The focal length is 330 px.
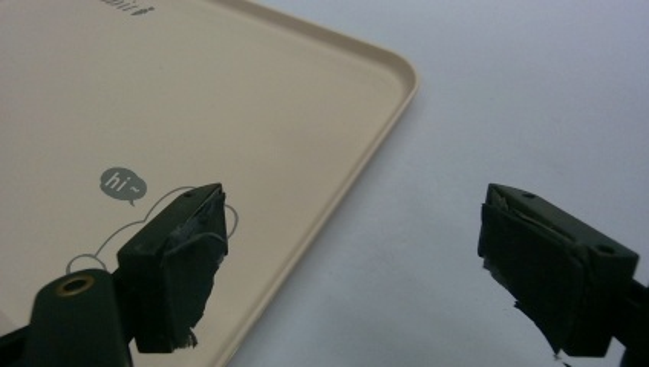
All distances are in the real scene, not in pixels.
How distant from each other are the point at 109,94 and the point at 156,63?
0.042 m

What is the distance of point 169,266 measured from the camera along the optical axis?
0.067m

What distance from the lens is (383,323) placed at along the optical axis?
0.153 metres

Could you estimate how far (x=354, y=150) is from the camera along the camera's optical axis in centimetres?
20.7

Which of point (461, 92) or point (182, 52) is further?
point (182, 52)

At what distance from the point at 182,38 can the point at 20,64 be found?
120mm

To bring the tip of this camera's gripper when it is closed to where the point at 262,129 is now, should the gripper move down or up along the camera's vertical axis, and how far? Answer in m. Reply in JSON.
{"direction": "up", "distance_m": 0.042}

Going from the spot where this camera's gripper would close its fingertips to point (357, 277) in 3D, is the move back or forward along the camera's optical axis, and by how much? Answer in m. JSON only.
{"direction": "forward", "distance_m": 0.052}

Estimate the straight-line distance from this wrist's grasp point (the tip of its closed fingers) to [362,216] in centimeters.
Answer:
7.3

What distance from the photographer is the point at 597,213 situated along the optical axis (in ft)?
0.610

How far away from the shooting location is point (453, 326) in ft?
0.502

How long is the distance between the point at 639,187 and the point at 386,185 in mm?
150

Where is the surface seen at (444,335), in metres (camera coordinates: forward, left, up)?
(0.151, -0.055, -0.070)

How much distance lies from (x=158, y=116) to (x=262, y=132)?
0.239 feet

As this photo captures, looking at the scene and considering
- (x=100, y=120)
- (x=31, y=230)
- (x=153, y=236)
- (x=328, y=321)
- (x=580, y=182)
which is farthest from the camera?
(x=100, y=120)

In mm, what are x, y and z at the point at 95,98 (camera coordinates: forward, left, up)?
(232, 160, 59)

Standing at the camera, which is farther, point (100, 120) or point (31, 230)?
point (100, 120)

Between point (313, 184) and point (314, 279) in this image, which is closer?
point (314, 279)

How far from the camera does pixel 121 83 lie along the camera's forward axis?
0.241m

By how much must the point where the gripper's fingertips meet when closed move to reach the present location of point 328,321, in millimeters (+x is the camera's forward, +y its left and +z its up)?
(41, 7, -58)

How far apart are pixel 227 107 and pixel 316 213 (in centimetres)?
10.2

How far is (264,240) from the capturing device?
17.3 cm

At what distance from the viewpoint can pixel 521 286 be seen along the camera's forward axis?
79 mm

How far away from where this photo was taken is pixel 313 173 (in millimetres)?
197

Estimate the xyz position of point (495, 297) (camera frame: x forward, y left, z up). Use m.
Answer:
(0.160, -0.083, -0.055)

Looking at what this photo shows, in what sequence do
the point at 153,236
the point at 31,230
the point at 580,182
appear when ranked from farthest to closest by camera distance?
the point at 580,182
the point at 31,230
the point at 153,236

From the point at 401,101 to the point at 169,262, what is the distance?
0.198 m
